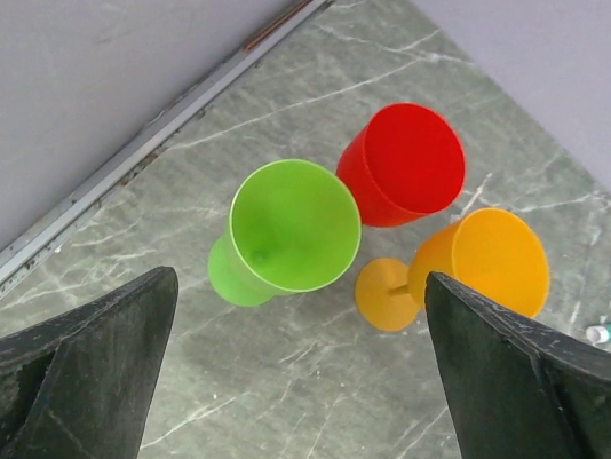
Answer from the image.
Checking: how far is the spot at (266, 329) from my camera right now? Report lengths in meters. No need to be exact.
Roughly 0.42 meters.
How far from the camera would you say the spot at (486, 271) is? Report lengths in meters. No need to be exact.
Roughly 0.37 meters.
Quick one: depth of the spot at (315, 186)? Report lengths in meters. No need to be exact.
Roughly 0.30 meters.
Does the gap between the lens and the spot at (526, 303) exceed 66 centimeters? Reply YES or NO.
NO.
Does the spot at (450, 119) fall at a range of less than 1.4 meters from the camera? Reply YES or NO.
YES.
